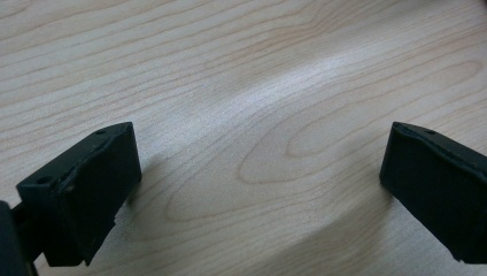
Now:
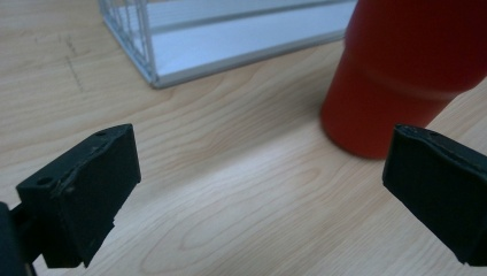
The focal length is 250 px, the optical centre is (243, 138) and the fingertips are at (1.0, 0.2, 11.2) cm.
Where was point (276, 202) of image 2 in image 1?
[416, 105]
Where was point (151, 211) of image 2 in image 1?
[241, 104]
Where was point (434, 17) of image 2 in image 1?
out of view
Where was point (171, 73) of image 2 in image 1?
out of view
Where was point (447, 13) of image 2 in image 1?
out of view
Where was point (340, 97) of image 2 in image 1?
out of view
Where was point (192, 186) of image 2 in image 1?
[294, 75]
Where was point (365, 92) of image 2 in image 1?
out of view
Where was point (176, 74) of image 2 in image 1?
out of view
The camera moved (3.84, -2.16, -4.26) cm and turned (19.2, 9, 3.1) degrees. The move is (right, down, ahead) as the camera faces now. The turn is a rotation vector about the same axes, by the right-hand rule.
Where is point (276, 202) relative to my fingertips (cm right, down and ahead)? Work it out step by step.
In image 1: (416, 105)
Lens distortion: small
Without the rotation = (416, 105) rotated by (-19.2, -9, -3.1) degrees = (364, 181)
Disparity in x = 364 - 276 = 88 px
Pixels from centre = 364 - 243 = 121 px
Depth = (focal length × move right - pixels from centre × move ahead) / disparity = (250 × 3.84 - 121 × (-4.26)) / 88 = (960 - (-515.46)) / 88 = 1475.46 / 88 = 16.8 cm
Right of the camera = (x - centre x) × depth / focal length = (276 - 243) × 16.8 / 250 = 2.2 cm
Down from the camera = (y - centre y) × depth / focal length = (202 - 138) × 16.8 / 250 = 4.3 cm
Offset = (right, down, depth) - fingertips = (2.2, 4.3, 16.8) - (1.0, 0.2, 11.2) = (1.2, 4.1, 5.6) cm
Would closing now pinch that exact spot? no
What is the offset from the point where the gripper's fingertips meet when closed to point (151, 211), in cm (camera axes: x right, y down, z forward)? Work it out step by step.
In image 1: (241, 104)
Lens distortion: small
Without the rotation = (241, 104) rotated by (-19.2, -9, -3.1) degrees = (201, 190)
Disparity in x = 201 - 151 = 50 px
Pixels from centre = 201 - 243 = -42 px
Depth = (focal length × move right - pixels from centre × move ahead) / disparity = (250 × 3.84 - (-42) × (-4.26)) / 50 = (960 - 178.92) / 50 = 781.08 / 50 = 15.6 cm
Right of the camera = (x - centre x) × depth / focal length = (151 - 243) × 15.6 / 250 = -5.7 cm
Down from the camera = (y - centre y) × depth / focal length = (211 - 138) × 15.6 / 250 = 4.6 cm
Offset = (right, down, depth) - fingertips = (-5.7, 4.6, 15.6) - (1.0, 0.2, 11.2) = (-6.7, 4.4, 4.4) cm
Would closing now pinch that exact spot? no
